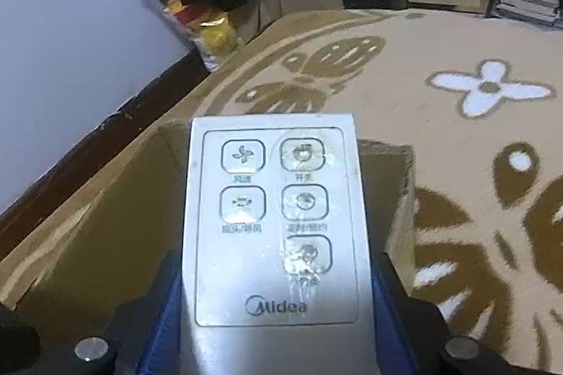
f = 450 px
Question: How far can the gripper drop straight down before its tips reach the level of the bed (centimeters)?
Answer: 13.5

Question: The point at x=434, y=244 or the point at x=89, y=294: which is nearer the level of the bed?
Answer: point at x=434, y=244

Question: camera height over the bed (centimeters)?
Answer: 24.6

